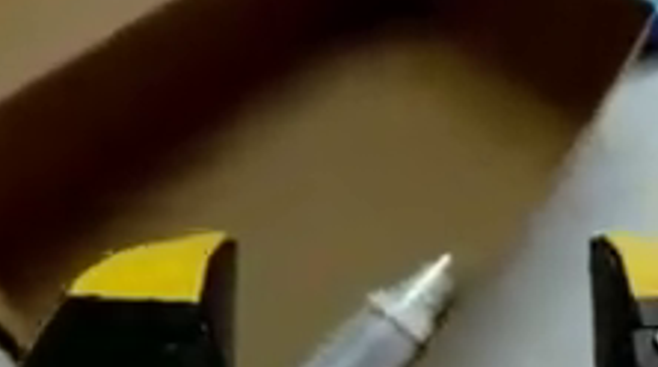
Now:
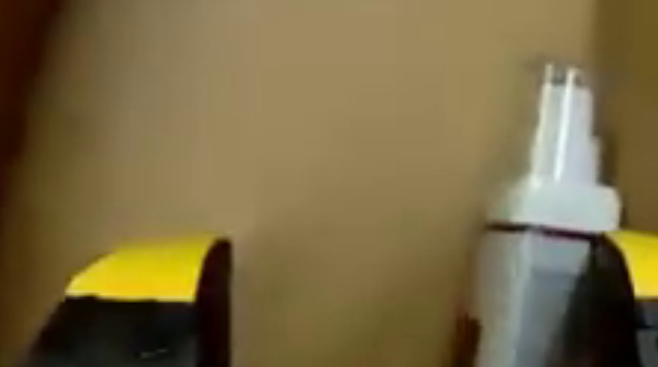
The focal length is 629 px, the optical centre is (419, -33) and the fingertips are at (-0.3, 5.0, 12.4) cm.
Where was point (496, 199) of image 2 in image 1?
[378, 304]
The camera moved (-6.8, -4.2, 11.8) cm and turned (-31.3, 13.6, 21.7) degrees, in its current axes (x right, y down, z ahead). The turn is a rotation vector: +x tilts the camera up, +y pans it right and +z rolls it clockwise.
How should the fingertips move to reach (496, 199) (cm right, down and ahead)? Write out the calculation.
Match in image 1: (378, 304)
Lens distortion: too large to triangulate
Estimated depth ≈ 13.4 cm
Right of the camera ≈ 1.7 cm
Down from the camera ≈ 5.2 cm
From the fingertips = (right, down, depth) - fingertips = (1.7, 5.2, 13.4) - (-0.3, 5.0, 12.4) = (2.0, 0.2, 1.0) cm
Between the fingers? maybe
